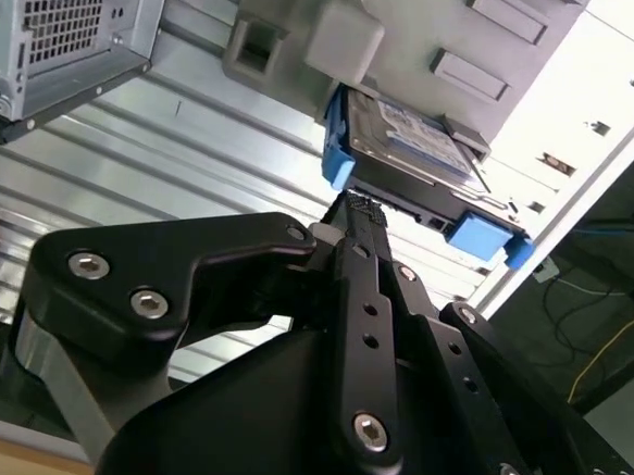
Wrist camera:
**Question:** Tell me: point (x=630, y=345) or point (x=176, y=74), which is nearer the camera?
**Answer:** point (x=176, y=74)

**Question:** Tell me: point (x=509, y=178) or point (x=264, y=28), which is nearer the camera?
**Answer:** point (x=264, y=28)

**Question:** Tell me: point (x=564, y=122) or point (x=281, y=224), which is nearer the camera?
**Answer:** point (x=281, y=224)

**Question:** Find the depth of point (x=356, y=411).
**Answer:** 65 mm

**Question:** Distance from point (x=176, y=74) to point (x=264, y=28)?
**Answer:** 86 mm

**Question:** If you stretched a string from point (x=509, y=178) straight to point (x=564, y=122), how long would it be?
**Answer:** 61 mm

